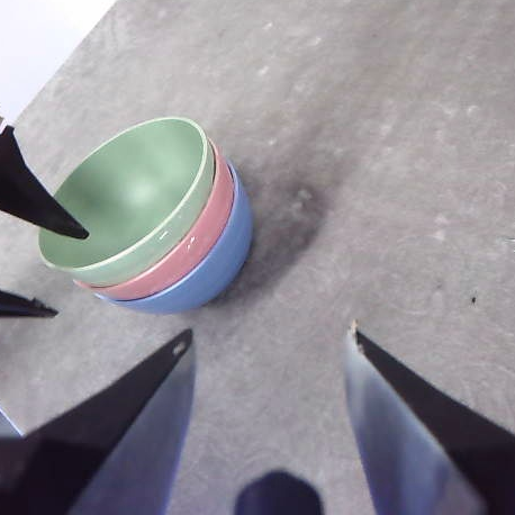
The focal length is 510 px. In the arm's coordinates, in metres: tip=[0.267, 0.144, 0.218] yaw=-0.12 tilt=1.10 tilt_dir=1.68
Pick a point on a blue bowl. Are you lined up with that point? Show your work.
Blue bowl: pixel (213, 274)
Spot straight below the gripper: (419, 508)
Offset right in the image: about -0.109 m
Offset up in the image: about 0.148 m
Image right, in the arm's axes = (cos(yaw), sin(yaw)) = (cos(-0.12), sin(-0.12)) = (0.993, -0.120)
Image up, in the arm's axes = (-sin(yaw), cos(yaw)) = (0.120, 0.993)
Move = offset right * image right + offset up * image up = -0.109 * (0.993, -0.120) + 0.148 * (0.120, 0.993) = (-0.090, 0.160) m
New position = tip + move = (0.267, 0.144) + (-0.090, 0.160) = (0.177, 0.304) m
Length of the move = sqrt((-0.090)^2 + 0.160^2) = 0.184 m
Lined up (within 0.02 m)? 0.184 >= 0.02, so no
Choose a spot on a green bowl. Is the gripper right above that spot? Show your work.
Green bowl: pixel (127, 184)
Spot straight below the gripper: (419, 508)
Offset right in the image: about -0.192 m
Offset up in the image: about 0.256 m
Image right, in the arm's axes = (cos(yaw), sin(yaw)) = (cos(-0.12), sin(-0.12)) = (0.993, -0.120)
Image up, in the arm's axes = (-sin(yaw), cos(yaw)) = (0.120, 0.993)
Move = offset right * image right + offset up * image up = -0.192 * (0.993, -0.120) + 0.256 * (0.120, 0.993) = (-0.160, 0.277) m
New position = tip + move = (0.267, 0.144) + (-0.160, 0.277) = (0.107, 0.421) m
Length of the move = sqrt((-0.160)^2 + 0.277^2) = 0.320 m
Lined up (within 0.02 m)? 0.320 >= 0.02, so no
